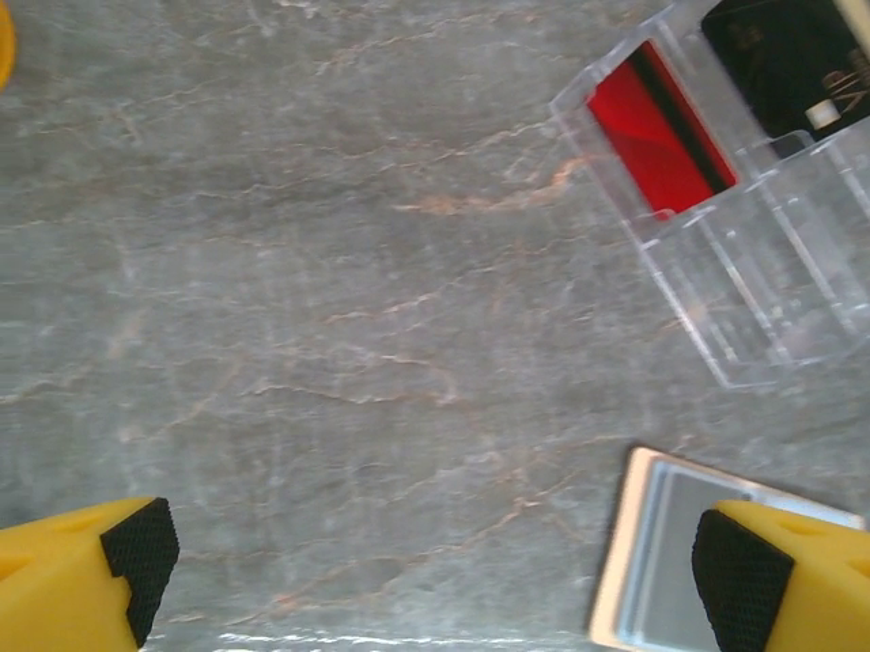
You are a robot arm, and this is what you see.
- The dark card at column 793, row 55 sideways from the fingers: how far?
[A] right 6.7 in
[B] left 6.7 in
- A
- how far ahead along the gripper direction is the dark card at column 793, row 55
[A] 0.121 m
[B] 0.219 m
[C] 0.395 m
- B
